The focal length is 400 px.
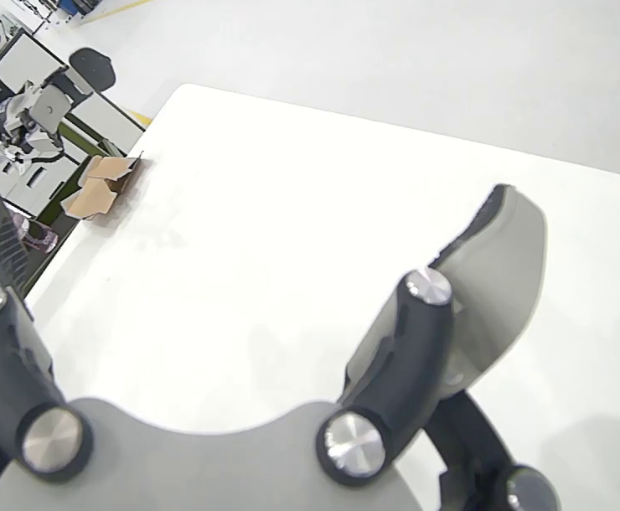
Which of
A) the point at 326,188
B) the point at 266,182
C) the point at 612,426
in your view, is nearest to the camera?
the point at 612,426

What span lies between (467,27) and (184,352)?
4.247 feet

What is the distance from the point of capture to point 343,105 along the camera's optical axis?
1.35 meters

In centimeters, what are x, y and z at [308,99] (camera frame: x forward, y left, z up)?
(144.1, -0.8, 58.5)

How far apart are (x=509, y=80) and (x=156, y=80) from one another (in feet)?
6.60

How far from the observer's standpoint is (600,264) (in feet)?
0.89

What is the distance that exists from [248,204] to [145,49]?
2.78 m

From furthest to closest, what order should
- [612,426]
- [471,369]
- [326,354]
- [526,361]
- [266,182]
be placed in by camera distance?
[266,182] > [326,354] > [526,361] > [612,426] > [471,369]

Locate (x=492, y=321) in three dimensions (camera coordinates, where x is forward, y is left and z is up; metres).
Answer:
(0.089, -0.035, -0.012)

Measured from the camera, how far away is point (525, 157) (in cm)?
31.7

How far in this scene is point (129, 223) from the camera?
598 millimetres

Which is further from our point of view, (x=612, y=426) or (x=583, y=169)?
(x=583, y=169)

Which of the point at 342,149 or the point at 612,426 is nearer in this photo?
the point at 612,426

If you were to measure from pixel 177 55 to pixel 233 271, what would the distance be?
2363mm

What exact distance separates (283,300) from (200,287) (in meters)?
0.12

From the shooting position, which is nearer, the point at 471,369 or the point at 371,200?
the point at 471,369

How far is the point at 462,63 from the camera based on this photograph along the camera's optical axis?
1.18 meters

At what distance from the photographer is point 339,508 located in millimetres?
64

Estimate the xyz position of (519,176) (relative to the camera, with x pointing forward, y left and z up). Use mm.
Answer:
(315, -154, 60)

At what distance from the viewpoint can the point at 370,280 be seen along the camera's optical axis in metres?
0.35

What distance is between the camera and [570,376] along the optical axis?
0.26 metres

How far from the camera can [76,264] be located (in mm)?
637

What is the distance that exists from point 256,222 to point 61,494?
39.9 centimetres
